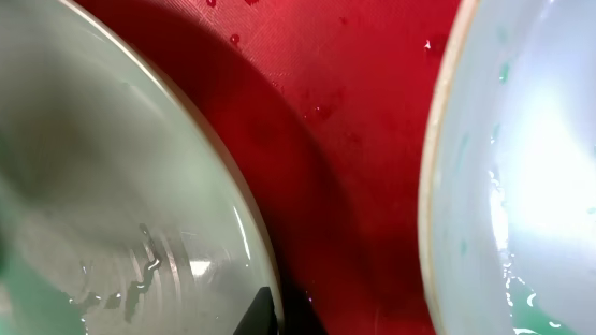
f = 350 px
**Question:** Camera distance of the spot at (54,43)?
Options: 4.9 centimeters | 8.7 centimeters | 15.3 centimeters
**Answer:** 8.7 centimeters

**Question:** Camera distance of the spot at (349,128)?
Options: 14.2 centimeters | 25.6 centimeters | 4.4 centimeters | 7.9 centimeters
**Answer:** 7.9 centimeters

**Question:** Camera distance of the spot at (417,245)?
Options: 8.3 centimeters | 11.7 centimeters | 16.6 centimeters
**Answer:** 8.3 centimeters

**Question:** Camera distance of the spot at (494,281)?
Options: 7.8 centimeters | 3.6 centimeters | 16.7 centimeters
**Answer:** 7.8 centimeters

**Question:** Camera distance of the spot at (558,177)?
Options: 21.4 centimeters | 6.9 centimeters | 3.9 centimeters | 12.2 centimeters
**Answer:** 6.9 centimeters

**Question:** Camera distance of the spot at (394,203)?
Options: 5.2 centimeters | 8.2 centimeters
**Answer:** 8.2 centimeters

